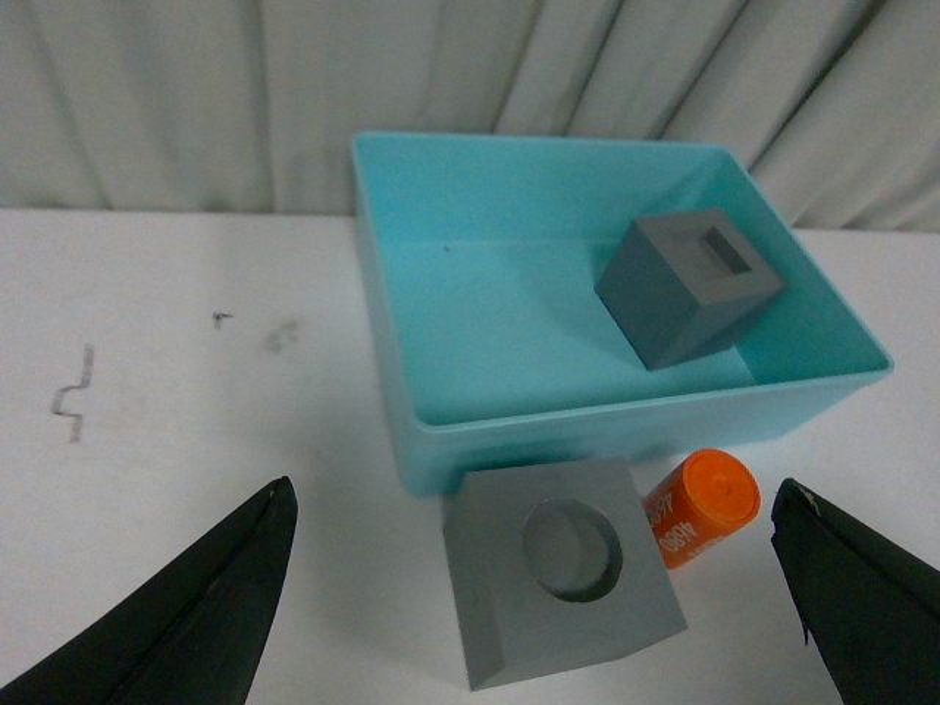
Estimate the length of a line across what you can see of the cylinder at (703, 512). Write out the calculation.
Real size ≈ 4.4 cm
Endpoints: (675, 467), (721, 539)
Size in the image = √((721 - 675)² + (539 - 467)²) = 85 px
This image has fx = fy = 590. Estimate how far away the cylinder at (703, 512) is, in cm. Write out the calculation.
Depth = focal length × real size / size in the image = 590 × 4.4 / 85 = 30.5 cm
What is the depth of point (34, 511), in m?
0.321
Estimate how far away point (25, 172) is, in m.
0.413
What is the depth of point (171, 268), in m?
0.435
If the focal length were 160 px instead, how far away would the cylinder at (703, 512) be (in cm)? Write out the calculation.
Depth = focal length × real size / size in the image = 160 × 4.4 / 85 = 8.3 cm
